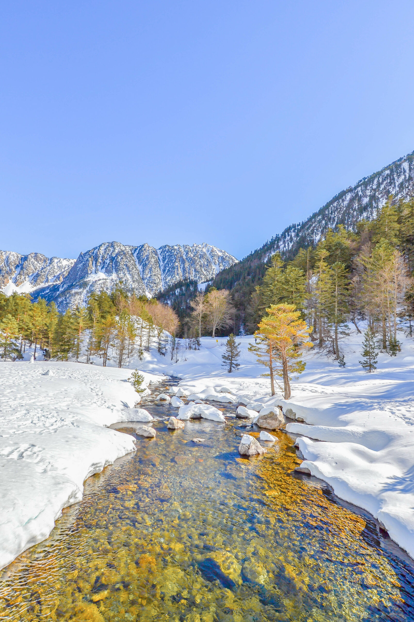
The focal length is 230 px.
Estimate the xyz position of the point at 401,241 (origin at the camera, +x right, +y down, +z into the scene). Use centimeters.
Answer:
(3611, -1294, 4347)

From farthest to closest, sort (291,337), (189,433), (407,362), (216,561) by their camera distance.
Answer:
(407,362), (291,337), (189,433), (216,561)

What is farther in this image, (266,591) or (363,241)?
(363,241)

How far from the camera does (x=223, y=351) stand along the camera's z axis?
1873 inches

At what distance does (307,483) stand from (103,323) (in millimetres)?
43061

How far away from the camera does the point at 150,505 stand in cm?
685

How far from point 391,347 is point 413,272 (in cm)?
1587

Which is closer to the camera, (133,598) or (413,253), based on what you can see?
(133,598)

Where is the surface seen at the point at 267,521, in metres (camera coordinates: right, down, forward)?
(1.66, 5.81, 6.47)

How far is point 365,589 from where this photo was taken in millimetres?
4684

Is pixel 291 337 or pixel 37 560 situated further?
pixel 291 337

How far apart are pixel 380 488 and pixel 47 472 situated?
10.0 metres

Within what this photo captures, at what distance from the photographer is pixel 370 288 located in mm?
33125

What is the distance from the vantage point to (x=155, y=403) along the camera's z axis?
20047 millimetres

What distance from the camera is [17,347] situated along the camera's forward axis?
48.5 m

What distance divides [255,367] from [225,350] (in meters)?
9.70

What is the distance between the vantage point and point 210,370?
40406mm

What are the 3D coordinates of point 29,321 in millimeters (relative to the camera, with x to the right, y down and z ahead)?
(-36250, 2058, 47875)

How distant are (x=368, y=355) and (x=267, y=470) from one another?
78.5 feet

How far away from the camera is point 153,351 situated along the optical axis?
52.4 m

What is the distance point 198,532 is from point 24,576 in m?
3.59

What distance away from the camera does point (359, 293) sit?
123 feet

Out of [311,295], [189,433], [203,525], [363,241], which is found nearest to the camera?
[203,525]
